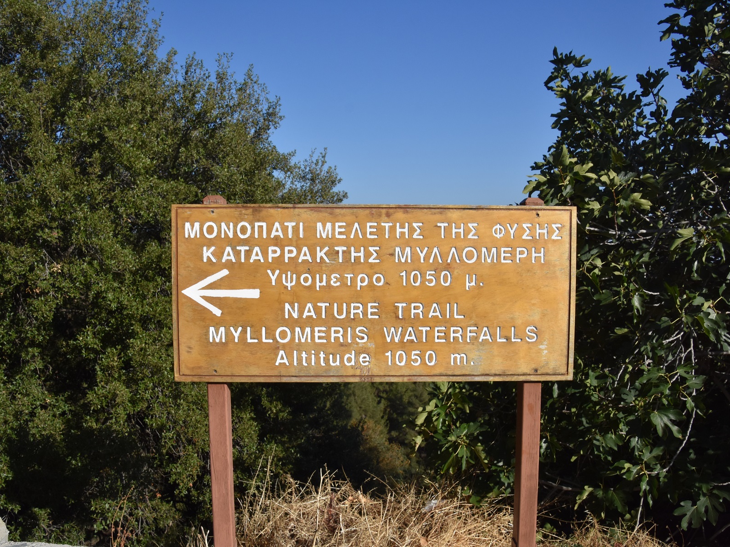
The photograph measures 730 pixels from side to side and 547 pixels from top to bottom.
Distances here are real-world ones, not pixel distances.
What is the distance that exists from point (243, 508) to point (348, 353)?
4.55 feet

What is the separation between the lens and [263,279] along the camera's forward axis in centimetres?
263

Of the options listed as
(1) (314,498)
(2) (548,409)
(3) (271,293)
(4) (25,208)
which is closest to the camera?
(3) (271,293)

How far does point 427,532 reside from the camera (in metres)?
3.20

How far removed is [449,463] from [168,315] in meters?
5.79

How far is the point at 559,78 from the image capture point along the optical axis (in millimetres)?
4463

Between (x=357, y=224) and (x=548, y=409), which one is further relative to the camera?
(x=548, y=409)

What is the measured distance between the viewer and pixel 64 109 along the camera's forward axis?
8.81m

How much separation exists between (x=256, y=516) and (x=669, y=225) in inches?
118

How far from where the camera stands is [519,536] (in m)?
2.77

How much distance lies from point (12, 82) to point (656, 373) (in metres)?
9.78

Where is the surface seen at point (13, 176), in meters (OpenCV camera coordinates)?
(-5.79, -1.61, 9.15)

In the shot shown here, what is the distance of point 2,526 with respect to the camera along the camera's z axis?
2881 mm

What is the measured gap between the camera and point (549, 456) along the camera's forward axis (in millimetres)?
4062

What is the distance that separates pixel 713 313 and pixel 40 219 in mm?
7843

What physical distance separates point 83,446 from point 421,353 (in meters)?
7.16

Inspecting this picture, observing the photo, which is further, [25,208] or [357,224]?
[25,208]

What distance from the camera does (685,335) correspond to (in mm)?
3754

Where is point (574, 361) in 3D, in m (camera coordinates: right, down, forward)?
(1.43, 0.60, 3.91)

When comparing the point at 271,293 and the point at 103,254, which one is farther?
the point at 103,254

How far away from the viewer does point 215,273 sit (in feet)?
8.63

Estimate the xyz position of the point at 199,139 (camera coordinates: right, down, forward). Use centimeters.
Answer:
(-326, -263, 1100)

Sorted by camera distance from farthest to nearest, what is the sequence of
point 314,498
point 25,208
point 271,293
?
point 25,208 > point 314,498 > point 271,293
